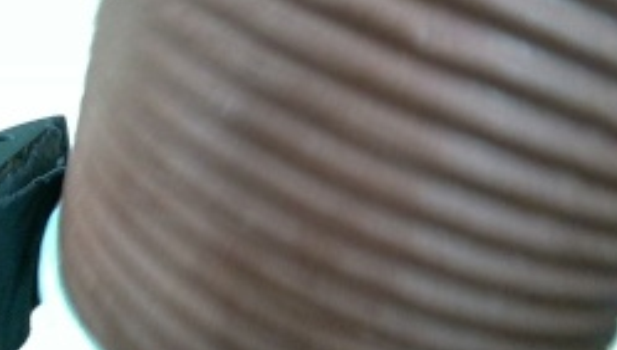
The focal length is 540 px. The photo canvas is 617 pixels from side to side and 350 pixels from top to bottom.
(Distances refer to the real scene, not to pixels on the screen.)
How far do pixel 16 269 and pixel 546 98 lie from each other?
68mm

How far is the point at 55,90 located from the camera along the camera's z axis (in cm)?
15.6

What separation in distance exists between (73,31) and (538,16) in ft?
0.490

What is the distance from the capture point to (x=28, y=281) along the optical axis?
0.248 feet

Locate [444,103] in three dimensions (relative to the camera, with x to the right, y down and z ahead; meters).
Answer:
(0.011, -0.006, 0.045)

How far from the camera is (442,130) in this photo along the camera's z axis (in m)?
0.046

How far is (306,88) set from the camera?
4.6 centimetres

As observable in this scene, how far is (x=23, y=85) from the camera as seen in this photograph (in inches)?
6.09

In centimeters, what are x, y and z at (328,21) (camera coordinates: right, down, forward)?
(0.2, -1.3, 4.4)

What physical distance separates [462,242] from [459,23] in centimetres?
1.9

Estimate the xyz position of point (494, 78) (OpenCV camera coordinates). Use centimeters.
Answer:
(1.6, -0.8, 4.5)

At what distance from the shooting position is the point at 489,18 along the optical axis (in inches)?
1.74

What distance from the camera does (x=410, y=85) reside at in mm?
45

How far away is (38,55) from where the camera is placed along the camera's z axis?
15.6 cm

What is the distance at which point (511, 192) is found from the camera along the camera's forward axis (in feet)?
0.159

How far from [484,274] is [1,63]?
6.12 inches
